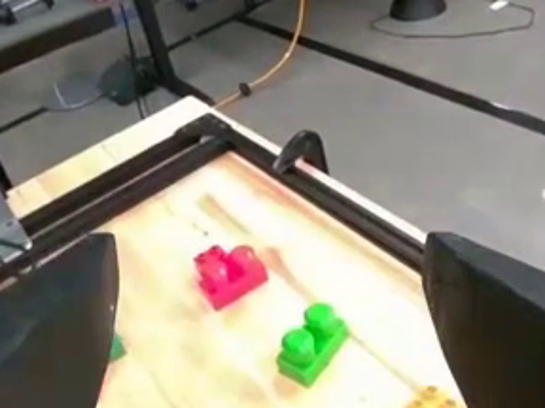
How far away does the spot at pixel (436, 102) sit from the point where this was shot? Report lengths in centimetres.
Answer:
Around 237.1 centimetres.
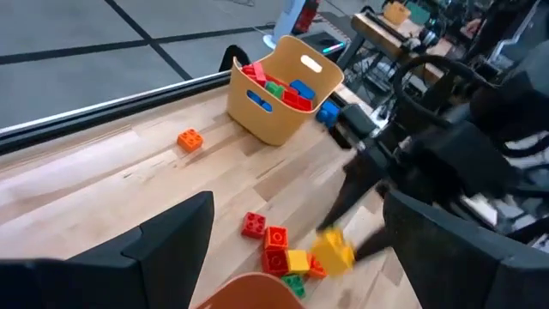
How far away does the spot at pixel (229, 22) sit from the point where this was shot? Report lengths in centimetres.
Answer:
Around 277.8 centimetres.
